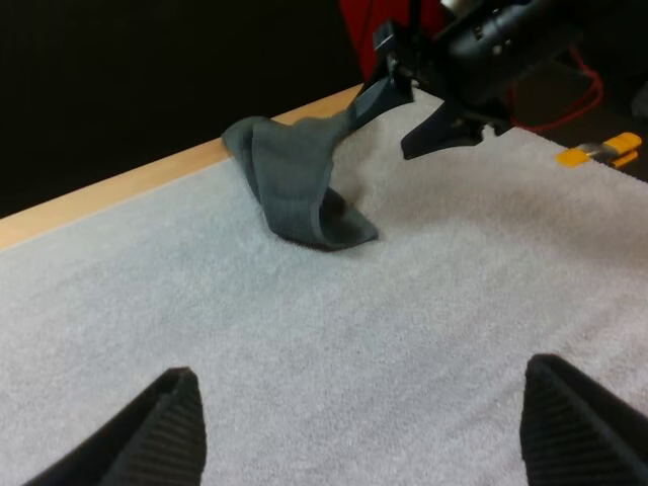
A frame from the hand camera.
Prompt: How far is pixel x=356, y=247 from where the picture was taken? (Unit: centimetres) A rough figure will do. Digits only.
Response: 61

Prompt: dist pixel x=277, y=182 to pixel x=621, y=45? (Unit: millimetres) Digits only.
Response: 1021

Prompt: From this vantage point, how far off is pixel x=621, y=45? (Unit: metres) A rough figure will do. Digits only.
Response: 1.33

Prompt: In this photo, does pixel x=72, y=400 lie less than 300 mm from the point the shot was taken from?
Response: no

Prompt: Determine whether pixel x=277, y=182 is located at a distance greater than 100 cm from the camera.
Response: no

